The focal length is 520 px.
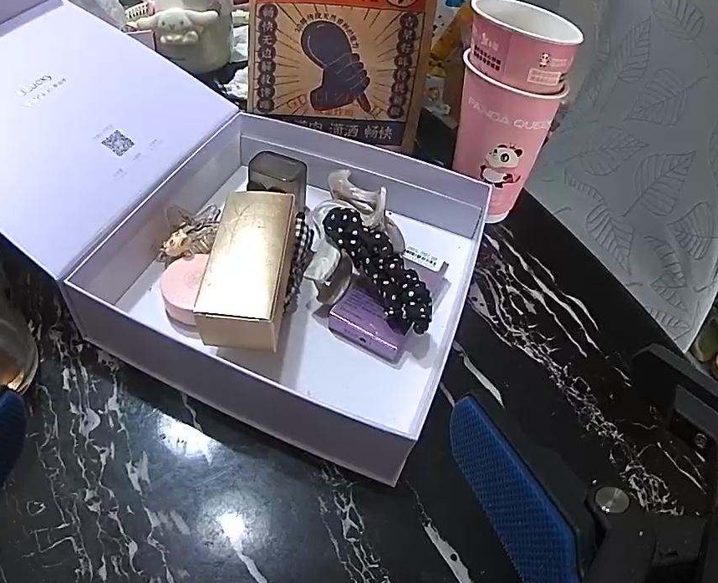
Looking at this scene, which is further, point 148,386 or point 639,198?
point 639,198

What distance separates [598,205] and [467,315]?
61.2cm

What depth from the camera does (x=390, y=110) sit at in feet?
1.402

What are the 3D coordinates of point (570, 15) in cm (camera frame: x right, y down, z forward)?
(79.5, -90.7, 150.1)

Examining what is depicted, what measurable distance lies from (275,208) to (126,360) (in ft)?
0.450

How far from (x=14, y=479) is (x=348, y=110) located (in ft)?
1.245

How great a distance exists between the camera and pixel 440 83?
1999 millimetres

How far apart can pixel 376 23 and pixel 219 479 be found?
0.347 metres

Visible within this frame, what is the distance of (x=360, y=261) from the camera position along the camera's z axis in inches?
13.02

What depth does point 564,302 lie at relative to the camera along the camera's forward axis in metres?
0.391

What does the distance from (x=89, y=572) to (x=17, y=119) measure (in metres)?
0.305

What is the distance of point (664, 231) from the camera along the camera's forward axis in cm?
76.9

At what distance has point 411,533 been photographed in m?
0.264

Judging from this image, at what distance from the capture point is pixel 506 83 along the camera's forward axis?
33.5 cm

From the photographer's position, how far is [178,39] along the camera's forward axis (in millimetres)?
491

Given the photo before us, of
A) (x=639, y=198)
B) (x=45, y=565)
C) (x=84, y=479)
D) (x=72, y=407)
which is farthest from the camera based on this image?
(x=639, y=198)

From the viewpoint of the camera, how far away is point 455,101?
1895 mm

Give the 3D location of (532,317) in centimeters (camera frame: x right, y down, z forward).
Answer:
(13.4, 2.2, 37.7)

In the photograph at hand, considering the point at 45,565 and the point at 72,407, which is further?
the point at 72,407

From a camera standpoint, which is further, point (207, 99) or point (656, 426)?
point (207, 99)

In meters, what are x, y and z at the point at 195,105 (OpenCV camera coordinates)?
(-0.129, -0.151, 0.381)

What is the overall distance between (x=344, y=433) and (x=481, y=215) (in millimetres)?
204

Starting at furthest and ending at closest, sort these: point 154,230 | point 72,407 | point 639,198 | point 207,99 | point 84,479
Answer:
point 639,198
point 207,99
point 154,230
point 72,407
point 84,479
